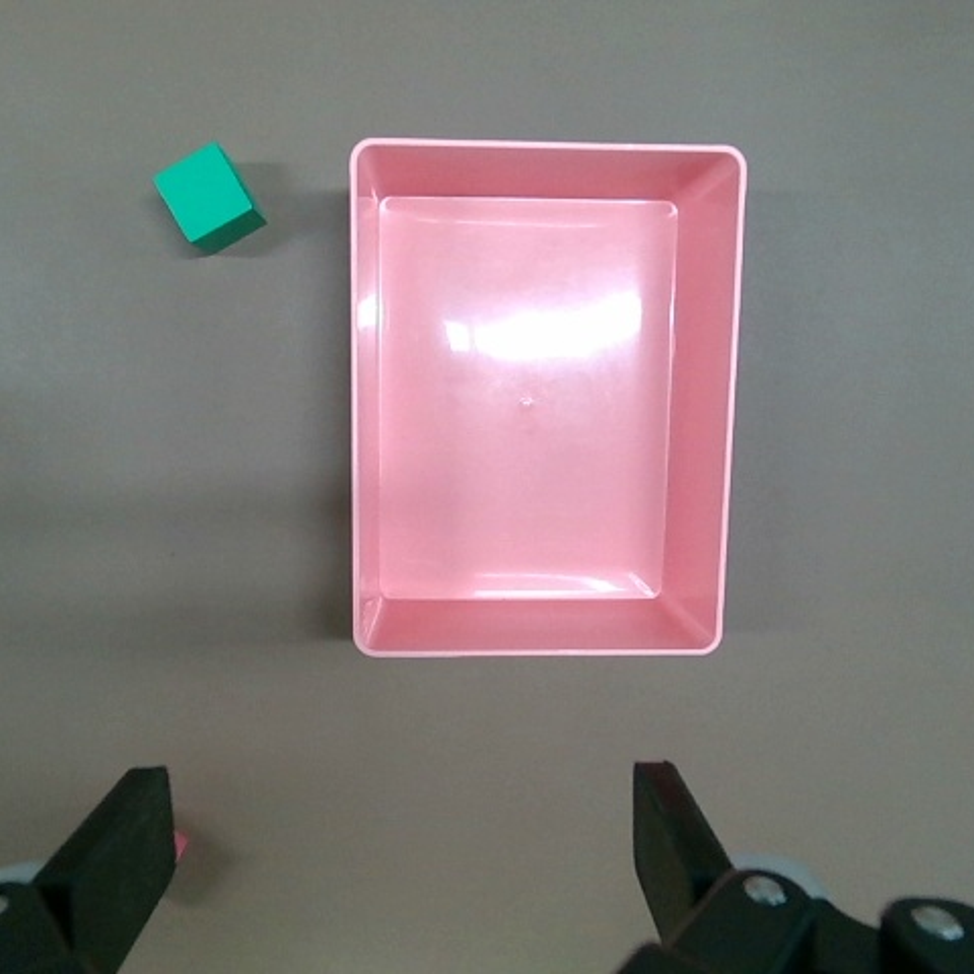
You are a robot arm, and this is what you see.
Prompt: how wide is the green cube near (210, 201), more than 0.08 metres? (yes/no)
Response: No

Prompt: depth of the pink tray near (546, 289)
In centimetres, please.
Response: 57.1 centimetres

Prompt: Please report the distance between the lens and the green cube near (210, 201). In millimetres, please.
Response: 509 millimetres

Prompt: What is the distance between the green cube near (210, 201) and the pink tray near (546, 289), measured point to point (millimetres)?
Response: 238 millimetres

